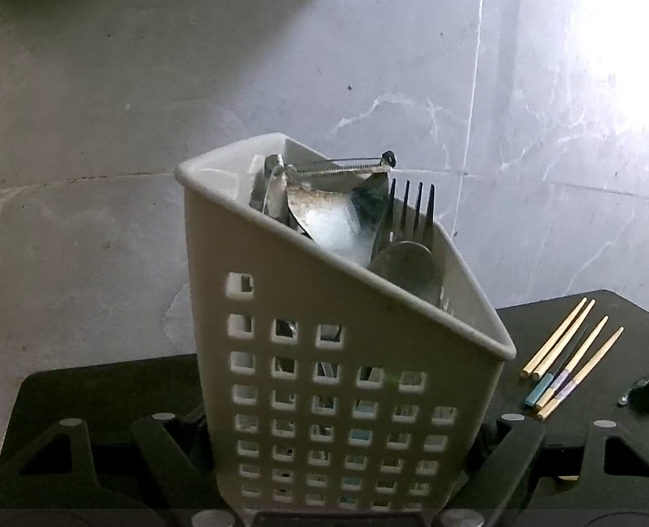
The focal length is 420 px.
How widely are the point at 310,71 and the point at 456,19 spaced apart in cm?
14.5

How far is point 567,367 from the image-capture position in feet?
1.20

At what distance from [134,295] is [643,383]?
50.9cm

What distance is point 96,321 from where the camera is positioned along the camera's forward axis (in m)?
0.30

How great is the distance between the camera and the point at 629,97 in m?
0.38

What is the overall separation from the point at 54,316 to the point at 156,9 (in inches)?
9.69

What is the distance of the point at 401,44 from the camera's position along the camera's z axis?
0.994ft

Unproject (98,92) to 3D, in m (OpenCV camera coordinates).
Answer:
(-0.155, -0.121, 0.241)

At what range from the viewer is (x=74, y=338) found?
29.6 cm

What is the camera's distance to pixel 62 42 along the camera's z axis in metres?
0.22

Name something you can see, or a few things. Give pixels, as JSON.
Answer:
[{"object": "white caddy", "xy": [334, 359]}, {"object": "fork", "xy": [415, 234]}, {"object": "metal peeler", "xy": [328, 206]}, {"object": "spoon", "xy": [407, 269]}]

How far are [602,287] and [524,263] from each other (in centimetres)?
19.0

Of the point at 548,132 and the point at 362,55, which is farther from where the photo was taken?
the point at 548,132

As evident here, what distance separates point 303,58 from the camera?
0.28 metres

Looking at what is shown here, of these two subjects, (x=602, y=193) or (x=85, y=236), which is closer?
(x=85, y=236)

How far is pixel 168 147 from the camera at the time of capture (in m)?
0.28

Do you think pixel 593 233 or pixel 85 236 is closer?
pixel 85 236

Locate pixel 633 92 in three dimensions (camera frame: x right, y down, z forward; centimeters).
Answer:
(37.8, -21.8, 38.1)
